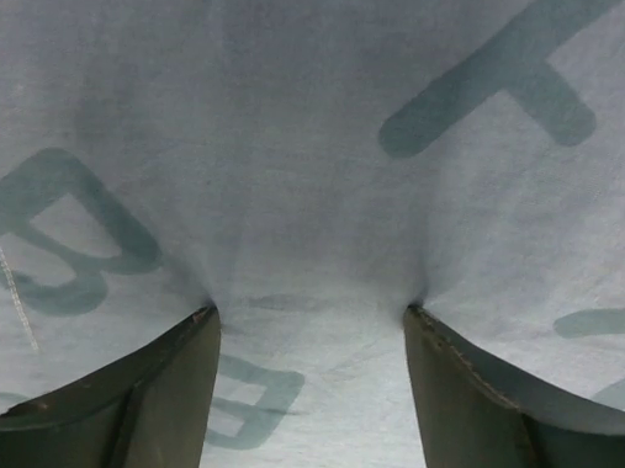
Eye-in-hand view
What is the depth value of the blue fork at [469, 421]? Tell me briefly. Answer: No blue fork in view, so I can't say.
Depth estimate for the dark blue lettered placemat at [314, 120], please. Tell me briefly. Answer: Depth: 99 millimeters.
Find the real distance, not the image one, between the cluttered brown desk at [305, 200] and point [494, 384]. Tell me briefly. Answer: I can't spot any cluttered brown desk.
